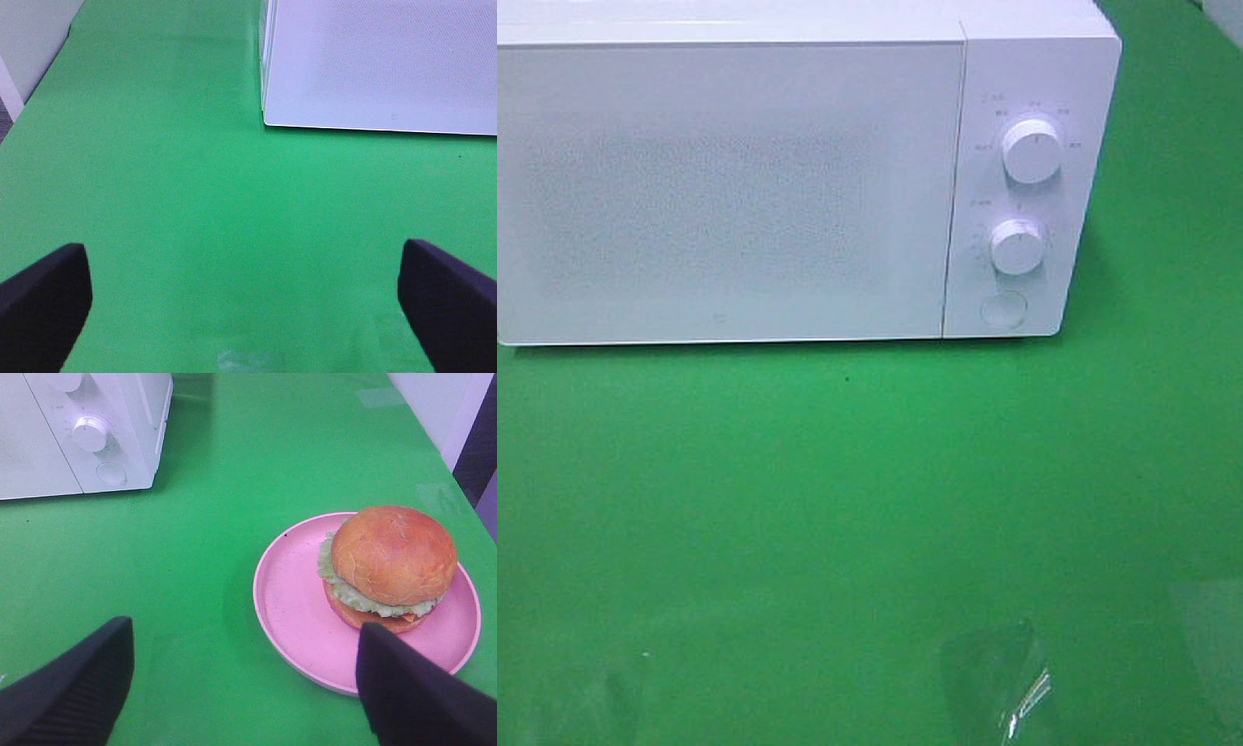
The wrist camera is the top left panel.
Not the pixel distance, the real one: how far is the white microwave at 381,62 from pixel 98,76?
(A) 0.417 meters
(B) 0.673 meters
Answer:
A
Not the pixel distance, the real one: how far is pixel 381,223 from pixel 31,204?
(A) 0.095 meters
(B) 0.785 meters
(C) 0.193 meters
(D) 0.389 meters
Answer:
D
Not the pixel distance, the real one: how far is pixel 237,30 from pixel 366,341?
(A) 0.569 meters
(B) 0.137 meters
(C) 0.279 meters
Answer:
A
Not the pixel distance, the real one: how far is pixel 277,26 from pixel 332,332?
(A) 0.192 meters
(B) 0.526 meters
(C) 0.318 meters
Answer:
C
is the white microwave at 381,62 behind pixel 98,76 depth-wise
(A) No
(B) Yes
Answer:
A
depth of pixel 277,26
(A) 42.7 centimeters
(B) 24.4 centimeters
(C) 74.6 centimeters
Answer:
A
